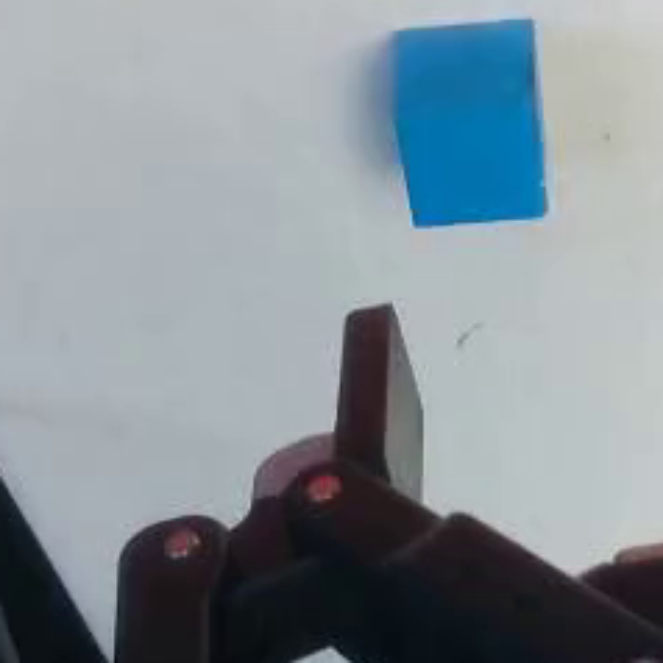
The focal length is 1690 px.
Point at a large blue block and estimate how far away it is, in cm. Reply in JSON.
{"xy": [469, 121], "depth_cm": 57.1}
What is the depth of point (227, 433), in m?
0.762
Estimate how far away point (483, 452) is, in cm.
76.9
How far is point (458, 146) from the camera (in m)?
0.579
